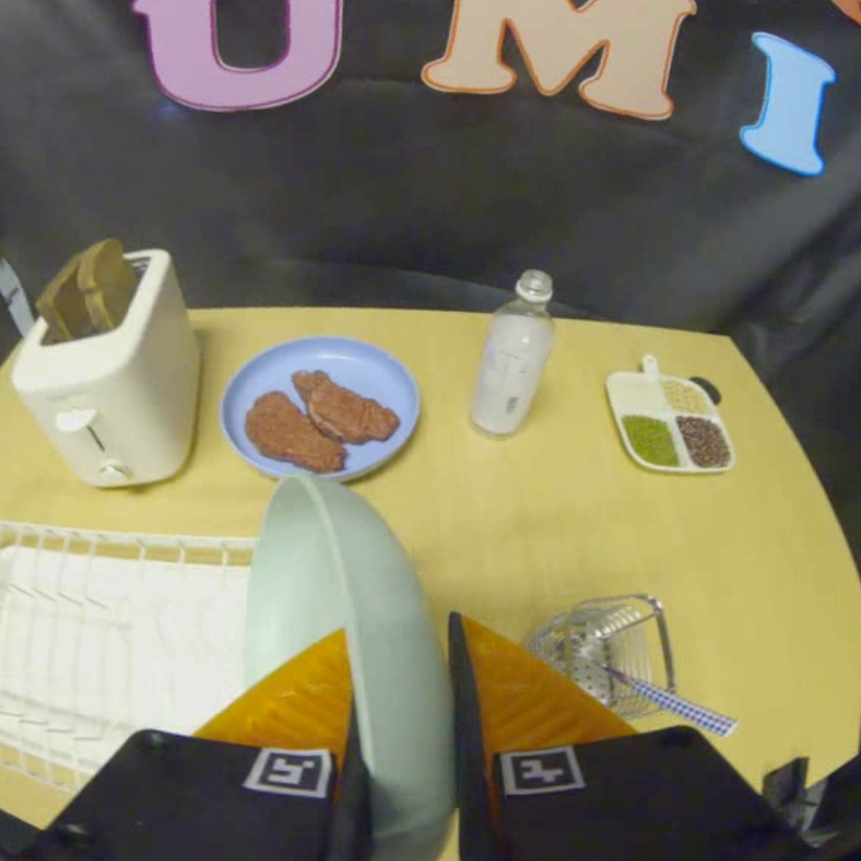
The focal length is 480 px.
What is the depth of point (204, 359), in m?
0.521
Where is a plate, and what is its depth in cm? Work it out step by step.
Position in the image: (356, 364)
Endpoints: (220, 409), (418, 409)
Apparent span = 418 − 220 = 198 px
True span ≈ 20.0 cm
Depth = focal length × true span / apparent span = 480 × 20.0 / 198 = 48.5 cm
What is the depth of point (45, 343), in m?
0.306
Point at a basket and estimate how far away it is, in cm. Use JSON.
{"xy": [87, 622], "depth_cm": 30.6}
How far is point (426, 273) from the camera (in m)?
0.711
